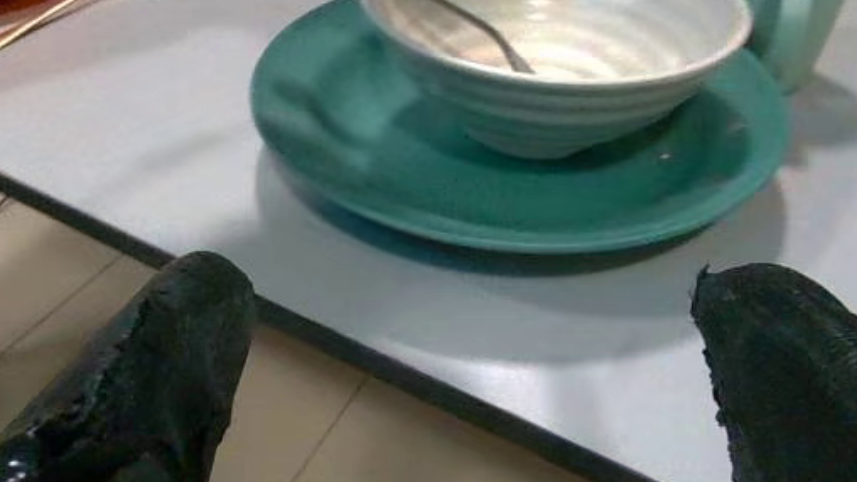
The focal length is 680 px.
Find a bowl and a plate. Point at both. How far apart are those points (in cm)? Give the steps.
Bowl: pixel (619, 22), depth ≈ 30.9 cm
Plate: pixel (387, 152), depth ≈ 29.2 cm
Offset in the image plane ≈ 12.1 cm
Depth offset = 30.9 − 29.2 = 1.7 cm
Straight-line distance = √(offset in the image plane² + depth offset²) = √(12.1² + 1.7²) = 12.2 cm
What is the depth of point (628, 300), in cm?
23.7
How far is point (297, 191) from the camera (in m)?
0.274
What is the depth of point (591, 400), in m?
0.209
